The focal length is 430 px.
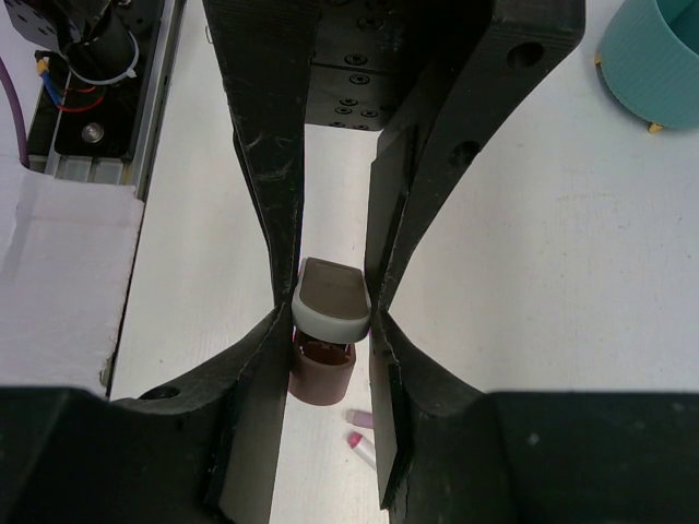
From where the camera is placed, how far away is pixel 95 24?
340 millimetres

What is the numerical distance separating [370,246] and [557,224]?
0.958 ft

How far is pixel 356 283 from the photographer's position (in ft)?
0.553

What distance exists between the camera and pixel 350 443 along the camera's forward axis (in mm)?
341

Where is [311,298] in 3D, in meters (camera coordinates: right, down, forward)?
(-0.013, 0.010, 0.142)

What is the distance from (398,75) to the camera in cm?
13.0

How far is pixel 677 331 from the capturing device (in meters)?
0.375

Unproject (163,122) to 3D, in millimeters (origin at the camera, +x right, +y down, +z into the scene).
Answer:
(-178, -140, 406)

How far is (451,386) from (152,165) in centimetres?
39.7

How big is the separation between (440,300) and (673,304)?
0.696 ft

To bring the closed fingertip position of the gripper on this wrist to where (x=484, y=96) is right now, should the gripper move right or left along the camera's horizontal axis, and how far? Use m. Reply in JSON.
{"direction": "right", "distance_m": 0.040}

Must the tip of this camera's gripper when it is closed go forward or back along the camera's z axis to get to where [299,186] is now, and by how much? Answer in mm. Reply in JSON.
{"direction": "back", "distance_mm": 24}

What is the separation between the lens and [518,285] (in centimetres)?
38.0

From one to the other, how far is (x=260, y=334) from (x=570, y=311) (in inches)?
13.53

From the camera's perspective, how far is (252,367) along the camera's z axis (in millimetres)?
90

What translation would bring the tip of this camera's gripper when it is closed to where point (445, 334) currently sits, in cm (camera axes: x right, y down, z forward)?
(8.8, 4.0, 21.9)

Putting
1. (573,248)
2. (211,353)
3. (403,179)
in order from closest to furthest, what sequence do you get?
1. (403,179)
2. (211,353)
3. (573,248)

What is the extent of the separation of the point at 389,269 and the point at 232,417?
91 millimetres

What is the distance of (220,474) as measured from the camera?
0.063 metres

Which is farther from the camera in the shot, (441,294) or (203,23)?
(203,23)

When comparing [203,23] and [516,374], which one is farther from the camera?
[203,23]

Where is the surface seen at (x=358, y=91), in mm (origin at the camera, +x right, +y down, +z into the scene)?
(3, -59, 142)

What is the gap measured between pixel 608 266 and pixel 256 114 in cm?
38.4

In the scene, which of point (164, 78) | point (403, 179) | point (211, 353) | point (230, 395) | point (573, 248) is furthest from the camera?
point (164, 78)

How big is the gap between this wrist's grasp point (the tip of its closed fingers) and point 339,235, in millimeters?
241

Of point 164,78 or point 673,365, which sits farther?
point 164,78

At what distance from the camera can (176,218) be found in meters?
0.384
